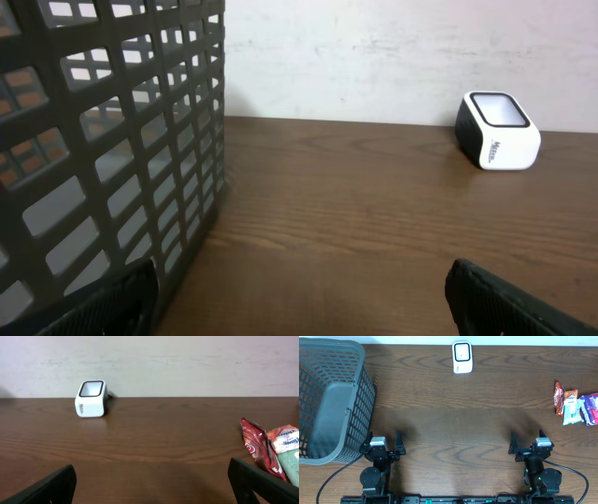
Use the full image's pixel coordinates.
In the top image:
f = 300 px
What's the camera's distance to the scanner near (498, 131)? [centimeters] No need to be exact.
It's 44 cm away.
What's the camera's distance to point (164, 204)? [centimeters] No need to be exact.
It's 21 cm away.
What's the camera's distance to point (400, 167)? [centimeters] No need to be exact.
It's 46 cm away.
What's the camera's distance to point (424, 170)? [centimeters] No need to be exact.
It's 46 cm away.
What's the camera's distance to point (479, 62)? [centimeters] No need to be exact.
It's 53 cm away.
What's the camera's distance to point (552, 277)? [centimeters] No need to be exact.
It's 30 cm away.
